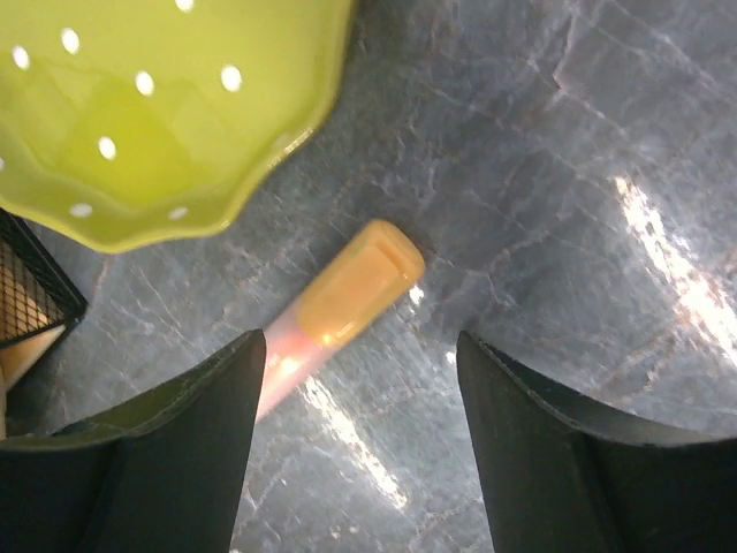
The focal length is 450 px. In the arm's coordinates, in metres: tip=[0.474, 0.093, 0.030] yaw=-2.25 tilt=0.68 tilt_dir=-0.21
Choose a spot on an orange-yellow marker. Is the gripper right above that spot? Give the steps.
Orange-yellow marker: at (380, 265)
Where the gripper would land: (365, 335)
Error right in the picture: about 0.008 m
Error up in the picture: about 0.027 m
Picture right, in the arm's axes = (cos(yaw), sin(yaw)) = (cos(-2.25), sin(-2.25)) = (-0.628, -0.778)
Picture up, in the arm's axes = (-sin(yaw), cos(yaw)) = (0.778, -0.628)
Move = error right * picture right + error up * picture up = 0.008 * (-0.628, -0.778) + 0.027 * (0.778, -0.628) = (0.016, -0.023) m
Goal = tip + move = (0.474, 0.093) + (0.016, -0.023) = (0.490, 0.070) m
Distance to move = sqrt(0.016^2 + (-0.023)^2) = 0.028 m
Lined up (within 0.02 m)? 0.028 >= 0.02, so no
